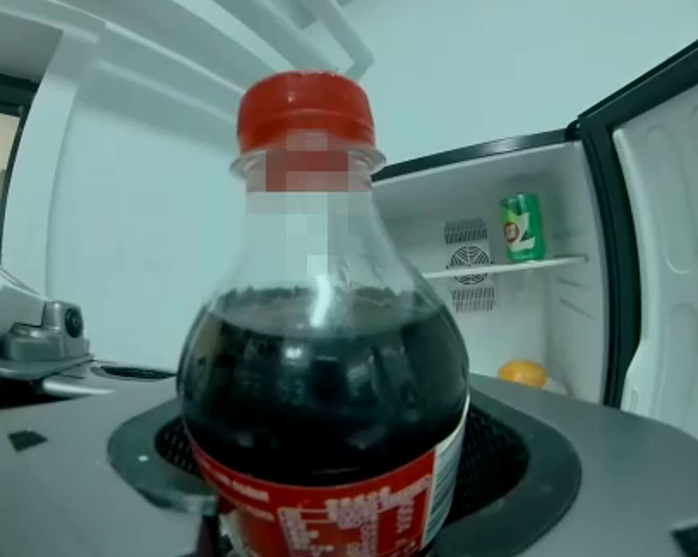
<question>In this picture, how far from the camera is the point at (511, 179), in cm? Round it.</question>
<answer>About 38 cm.</answer>
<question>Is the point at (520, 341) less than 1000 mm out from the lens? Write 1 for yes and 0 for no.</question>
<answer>1</answer>
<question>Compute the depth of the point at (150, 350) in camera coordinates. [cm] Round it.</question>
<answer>About 66 cm.</answer>
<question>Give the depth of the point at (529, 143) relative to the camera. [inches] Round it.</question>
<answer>About 11 in.</answer>
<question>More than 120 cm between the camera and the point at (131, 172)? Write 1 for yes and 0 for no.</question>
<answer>0</answer>
